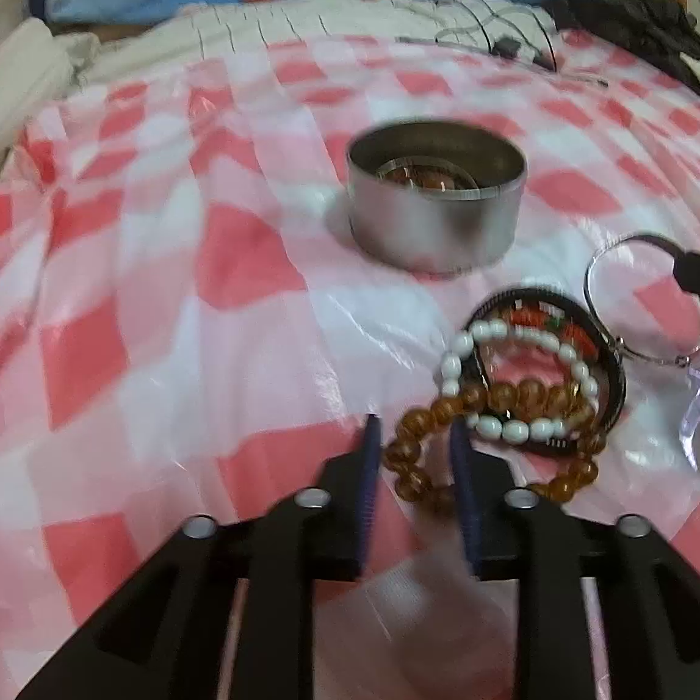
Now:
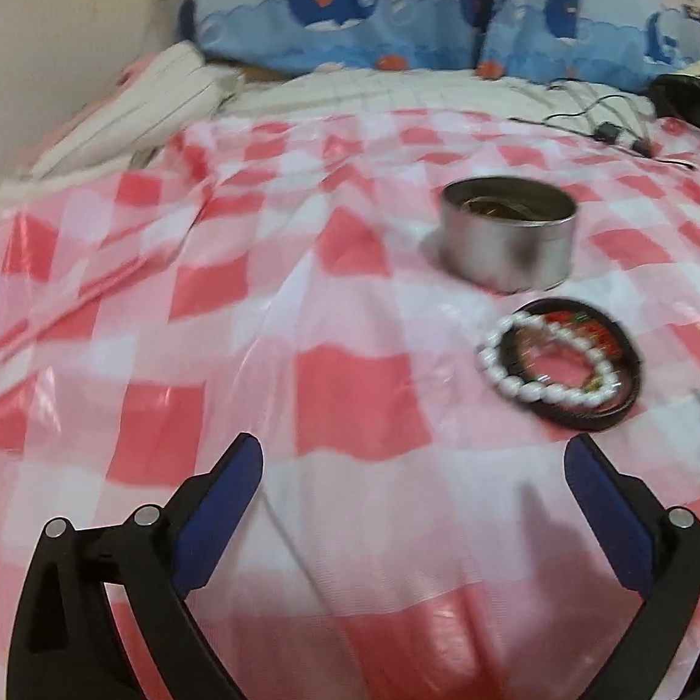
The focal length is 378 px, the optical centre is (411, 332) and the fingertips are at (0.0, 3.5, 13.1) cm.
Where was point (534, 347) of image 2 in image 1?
[496, 355]
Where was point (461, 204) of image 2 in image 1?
[377, 173]
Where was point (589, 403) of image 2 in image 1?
[577, 428]
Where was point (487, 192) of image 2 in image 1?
[406, 153]
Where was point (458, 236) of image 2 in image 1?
[377, 211]
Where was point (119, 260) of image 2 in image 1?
out of view
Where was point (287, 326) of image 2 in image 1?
[194, 410]
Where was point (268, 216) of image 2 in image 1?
[130, 223]
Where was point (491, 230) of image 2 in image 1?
[421, 205]
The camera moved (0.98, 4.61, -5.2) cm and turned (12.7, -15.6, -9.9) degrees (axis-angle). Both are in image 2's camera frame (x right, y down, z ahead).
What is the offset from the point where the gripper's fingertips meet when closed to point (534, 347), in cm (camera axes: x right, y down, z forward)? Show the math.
Match in image 1: (496, 355)
Lens distortion: small
Without the rotation = (496, 355) rotated by (-12.7, 15.6, 9.9) degrees = (607, 476)
Shift in y = 476 - 347 = 129 px
Pixels from centre = 476 - 332 = 144 px
Depth = (focal length × move down - pixels from centre × move ahead) / shift = (378 × 4.61 - 144 × (-5.2)) / 129 = (1742.58 - (-748.8)) / 129 = 2491.38 / 129 = 19.3 cm
Right of the camera ≈ 6.5 cm
Down from the camera ≈ 0.8 cm
Offset = (right, down, depth) - fingertips = (6.5, 0.8, 19.3) - (0.0, 3.5, 13.1) = (6.5, -2.7, 6.2) cm
Between the fingers? no
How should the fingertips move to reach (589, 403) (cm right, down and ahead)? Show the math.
Match in image 1: (577, 428)
Lens distortion: noticeable, but triangulation still works here
Without the rotation = (577, 428) rotated by (-12.7, 15.6, 9.9) degrees = (714, 601)
Shift in y = 601 - 403 = 198 px
Pixels from centre = 601 - 332 = 269 px
Depth = (focal length × move down - pixels from centre × move ahead) / shift = (378 × 4.61 - 269 × (-5.2)) / 198 = (1742.58 - (-1398.8)) / 198 = 3141.38 / 198 = 15.9 cm
Right of the camera ≈ 8.3 cm
Down from the camera ≈ 3.3 cm
Offset = (right, down, depth) - fingertips = (8.3, 3.3, 15.9) - (0.0, 3.5, 13.1) = (8.3, -0.2, 2.8) cm
Between the fingers? no
